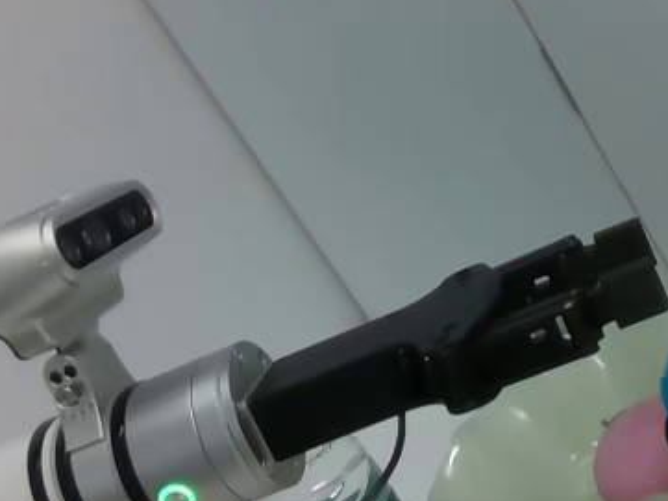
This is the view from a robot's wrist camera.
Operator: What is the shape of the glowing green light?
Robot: The glowing green light is ring-shaped.
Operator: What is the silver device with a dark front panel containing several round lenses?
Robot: It is a camera mounted on a robotic arm.
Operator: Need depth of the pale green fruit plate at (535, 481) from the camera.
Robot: About 60.2 cm.
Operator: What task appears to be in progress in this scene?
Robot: A robotic arm appears to be positioned near a pale green dish holding a pink object, possibly to handle items there, although the exact task is not clear.
